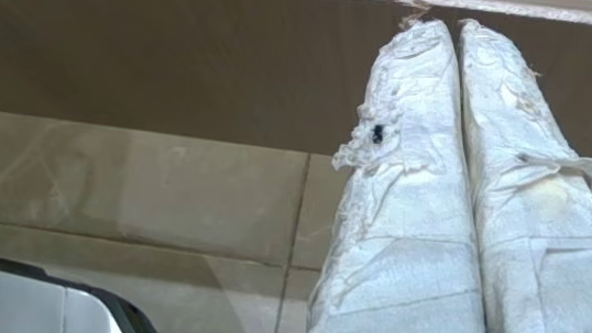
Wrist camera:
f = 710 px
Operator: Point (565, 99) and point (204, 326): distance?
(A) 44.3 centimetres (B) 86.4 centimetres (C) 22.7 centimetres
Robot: A
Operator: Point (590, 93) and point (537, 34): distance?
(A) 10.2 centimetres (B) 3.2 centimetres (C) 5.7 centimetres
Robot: C
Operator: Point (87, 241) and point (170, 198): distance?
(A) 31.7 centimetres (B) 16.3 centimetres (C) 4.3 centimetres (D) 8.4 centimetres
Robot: D
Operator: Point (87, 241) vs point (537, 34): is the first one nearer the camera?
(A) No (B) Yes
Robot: A
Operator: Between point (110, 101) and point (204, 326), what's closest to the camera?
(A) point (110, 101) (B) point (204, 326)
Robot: A
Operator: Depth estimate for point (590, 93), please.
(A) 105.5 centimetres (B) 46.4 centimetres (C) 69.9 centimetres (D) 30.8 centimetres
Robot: D
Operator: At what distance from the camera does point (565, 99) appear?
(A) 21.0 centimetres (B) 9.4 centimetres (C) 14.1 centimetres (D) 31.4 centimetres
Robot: D
